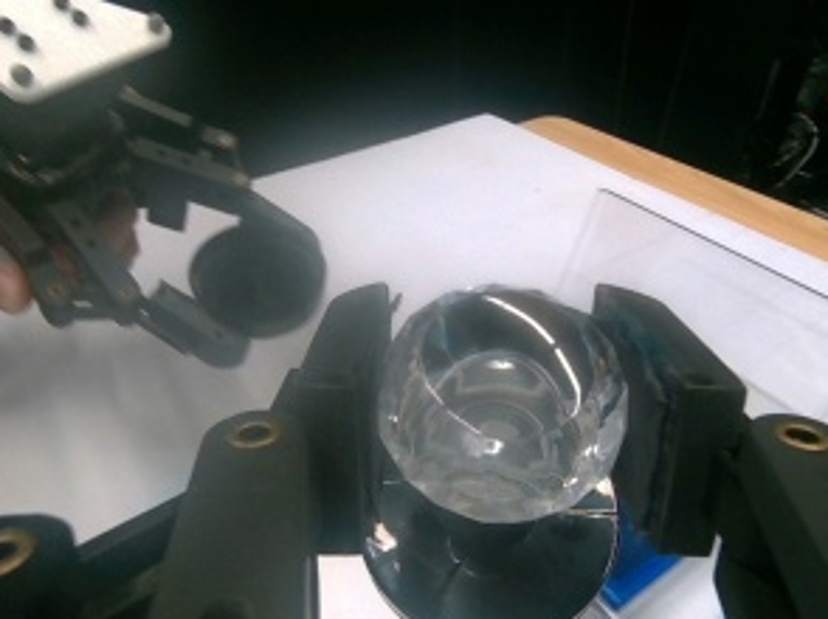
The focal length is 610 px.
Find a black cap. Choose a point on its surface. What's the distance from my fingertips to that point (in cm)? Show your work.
Where the fingertips would meet: at (489, 364), depth ~ 11.2 cm
Black cap: at (260, 279), depth ~ 24.0 cm
Forward = object depth - fingertip depth = 24.0 - 11.2 = 12.8 cm
Right of the fingertips ~ -7.9 cm
Down from the fingertips ~ -2.4 cm
Total distance = sqrt(forward**2 + right**2 + down**2) = sqrt(12.8**2 + (-7.9)**2 + (-2.4)**2) = 15.2 cm
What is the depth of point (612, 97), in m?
1.469
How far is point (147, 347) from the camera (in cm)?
35.4
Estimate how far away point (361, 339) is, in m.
0.088
